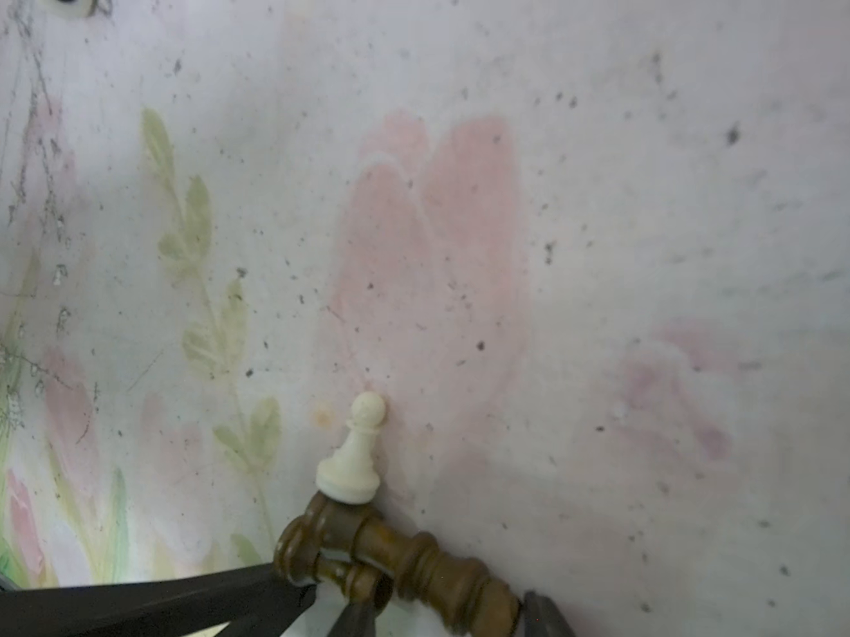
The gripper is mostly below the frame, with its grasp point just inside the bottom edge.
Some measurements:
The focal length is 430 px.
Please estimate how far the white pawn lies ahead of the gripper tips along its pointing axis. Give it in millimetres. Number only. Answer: 24
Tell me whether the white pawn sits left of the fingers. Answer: Yes
